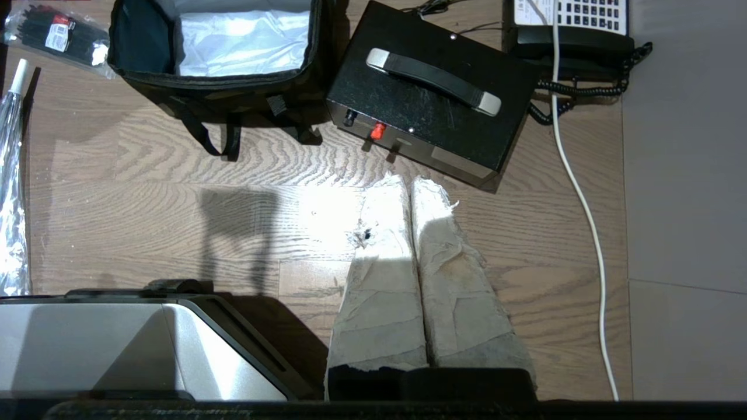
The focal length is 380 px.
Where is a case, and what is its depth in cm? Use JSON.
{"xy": [432, 110], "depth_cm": 53.7}
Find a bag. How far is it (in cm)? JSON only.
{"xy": [233, 93], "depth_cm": 55.0}
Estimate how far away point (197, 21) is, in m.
0.703
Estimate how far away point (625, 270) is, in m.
0.651
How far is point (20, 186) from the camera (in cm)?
68.8
